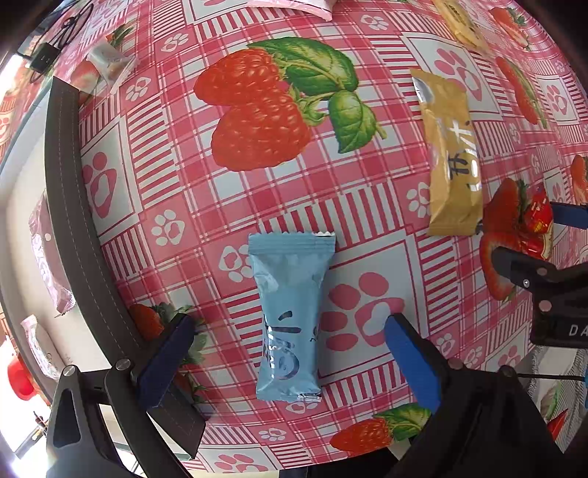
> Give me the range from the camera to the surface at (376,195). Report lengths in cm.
11.8 cm.
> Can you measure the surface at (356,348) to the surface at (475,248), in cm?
11.2 cm.
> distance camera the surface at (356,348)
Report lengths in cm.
13.4 cm.
